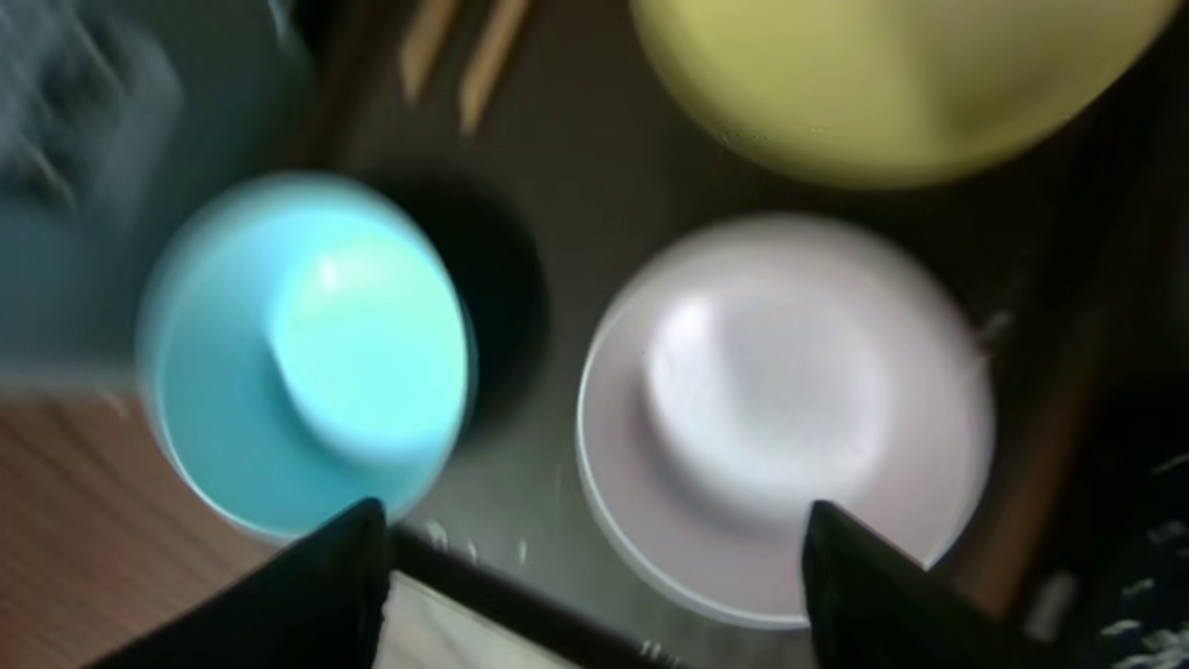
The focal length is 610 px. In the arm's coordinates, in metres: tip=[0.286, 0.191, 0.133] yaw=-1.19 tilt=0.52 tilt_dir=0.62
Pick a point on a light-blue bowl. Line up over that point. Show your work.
Light-blue bowl: pixel (257, 406)
Where the gripper would land: (637, 454)
Offset right in the picture ≈ -0.151 m
Offset up in the picture ≈ 0.016 m
Picture right, in the arm's axes = (cos(yaw), sin(yaw)) = (cos(-1.19), sin(-1.19)) = (0.372, -0.928)
Picture up, in the arm's axes = (-sin(yaw), cos(yaw)) = (0.928, 0.372)
Move = offset right × picture right + offset up × picture up = -0.151 × (0.372, -0.928) + 0.016 × (0.928, 0.372) = (-0.041, 0.146) m
New position = tip + move = (0.286, 0.191) + (-0.041, 0.146) = (0.245, 0.337) m
Distance to move = √((-0.041)² + 0.146²) = 0.152 m
Lined up before the move (within 0.02 m)? 0.152 ≥ 0.02, so no
